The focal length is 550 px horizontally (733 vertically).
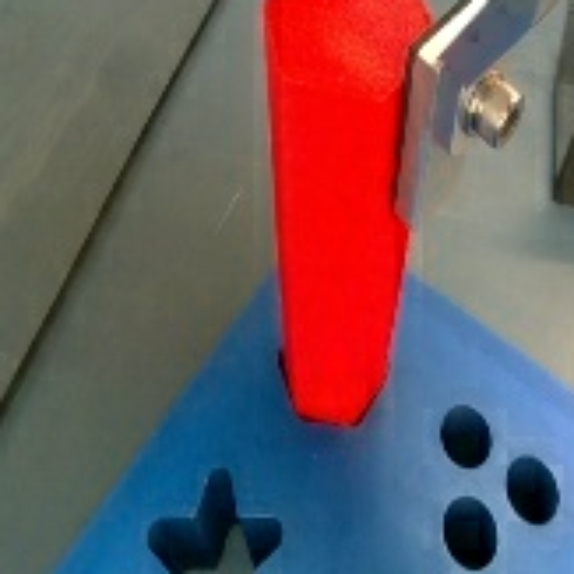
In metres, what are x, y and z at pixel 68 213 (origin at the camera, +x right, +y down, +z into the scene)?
(-0.118, -0.031, 0.308)

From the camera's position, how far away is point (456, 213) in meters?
0.31

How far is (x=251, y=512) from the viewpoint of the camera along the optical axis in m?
0.20

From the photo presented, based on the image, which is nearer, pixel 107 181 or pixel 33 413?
pixel 33 413

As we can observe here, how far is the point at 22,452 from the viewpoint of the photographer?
0.877 ft

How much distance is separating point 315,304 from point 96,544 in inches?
3.99

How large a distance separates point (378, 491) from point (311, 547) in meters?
0.03

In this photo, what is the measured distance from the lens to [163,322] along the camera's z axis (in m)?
0.29

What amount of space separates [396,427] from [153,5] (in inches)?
10.82

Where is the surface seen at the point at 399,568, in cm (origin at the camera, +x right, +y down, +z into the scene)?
(3.7, 7.0, 18.3)

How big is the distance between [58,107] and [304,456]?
0.687ft

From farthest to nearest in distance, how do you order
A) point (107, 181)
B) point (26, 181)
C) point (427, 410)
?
point (107, 181) > point (26, 181) > point (427, 410)

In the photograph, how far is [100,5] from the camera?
0.34 meters

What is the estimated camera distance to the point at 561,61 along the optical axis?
34.5cm

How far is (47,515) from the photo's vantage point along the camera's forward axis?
254 millimetres

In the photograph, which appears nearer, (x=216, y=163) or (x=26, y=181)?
(x=26, y=181)

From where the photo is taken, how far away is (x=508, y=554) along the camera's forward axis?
0.18 meters

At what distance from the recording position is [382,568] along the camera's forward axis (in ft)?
0.60

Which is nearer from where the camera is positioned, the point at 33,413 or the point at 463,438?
the point at 463,438

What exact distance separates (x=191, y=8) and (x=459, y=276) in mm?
239

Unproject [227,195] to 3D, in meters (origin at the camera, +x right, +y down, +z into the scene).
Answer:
(-0.035, -0.041, 0.329)

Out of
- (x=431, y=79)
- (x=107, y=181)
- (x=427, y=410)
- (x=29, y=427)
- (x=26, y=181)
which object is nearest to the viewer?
(x=431, y=79)

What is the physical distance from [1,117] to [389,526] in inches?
9.51
